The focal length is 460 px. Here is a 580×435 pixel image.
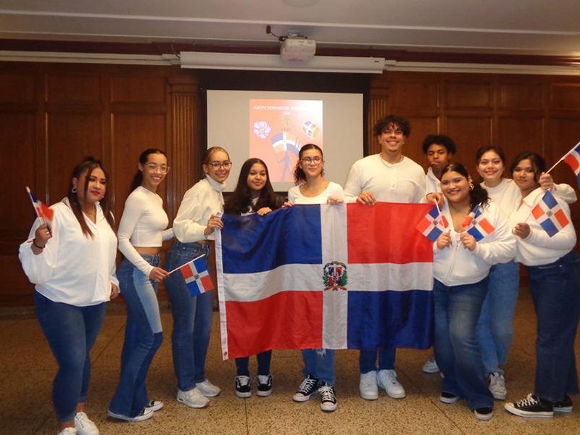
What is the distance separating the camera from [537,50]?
5.93m

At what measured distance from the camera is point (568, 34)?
532 centimetres

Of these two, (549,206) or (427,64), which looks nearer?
(549,206)

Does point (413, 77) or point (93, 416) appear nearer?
point (93, 416)

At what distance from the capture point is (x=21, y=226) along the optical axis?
5513 millimetres

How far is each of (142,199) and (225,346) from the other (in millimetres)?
954

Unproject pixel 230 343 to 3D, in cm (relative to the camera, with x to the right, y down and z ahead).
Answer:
(-34, 73, 268)

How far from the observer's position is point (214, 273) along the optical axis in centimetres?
520

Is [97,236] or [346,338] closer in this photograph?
[97,236]

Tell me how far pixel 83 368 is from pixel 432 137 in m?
2.76

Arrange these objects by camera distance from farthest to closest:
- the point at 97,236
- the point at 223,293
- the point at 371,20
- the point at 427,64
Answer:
1. the point at 427,64
2. the point at 371,20
3. the point at 223,293
4. the point at 97,236

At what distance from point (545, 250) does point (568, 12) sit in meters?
3.56

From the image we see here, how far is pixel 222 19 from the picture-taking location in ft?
15.9

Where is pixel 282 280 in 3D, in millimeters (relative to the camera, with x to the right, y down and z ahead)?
(-45, 377, 2760)

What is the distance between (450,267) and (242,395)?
4.69 ft

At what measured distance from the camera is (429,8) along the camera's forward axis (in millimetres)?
4611

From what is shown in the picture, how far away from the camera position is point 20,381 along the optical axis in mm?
3134

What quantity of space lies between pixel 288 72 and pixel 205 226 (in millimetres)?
3581

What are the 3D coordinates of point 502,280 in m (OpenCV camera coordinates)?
(1.29, 0.38, 2.81)

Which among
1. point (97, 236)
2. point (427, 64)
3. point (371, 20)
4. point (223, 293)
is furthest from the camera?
point (427, 64)

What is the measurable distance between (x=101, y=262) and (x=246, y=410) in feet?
3.83

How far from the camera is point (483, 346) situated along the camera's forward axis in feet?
9.31

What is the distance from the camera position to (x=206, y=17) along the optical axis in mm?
4806
